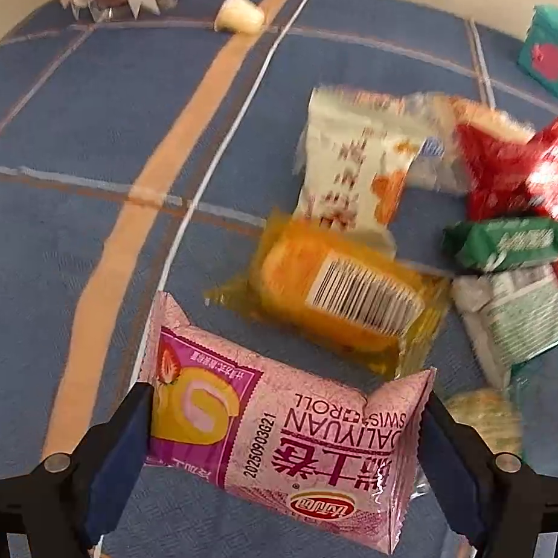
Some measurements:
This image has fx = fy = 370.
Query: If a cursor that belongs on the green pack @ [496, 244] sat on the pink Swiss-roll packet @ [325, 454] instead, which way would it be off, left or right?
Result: Left
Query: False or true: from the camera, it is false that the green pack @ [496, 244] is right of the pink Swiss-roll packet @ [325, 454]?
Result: False
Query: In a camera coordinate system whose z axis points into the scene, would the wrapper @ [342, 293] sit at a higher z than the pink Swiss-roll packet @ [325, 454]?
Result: Yes
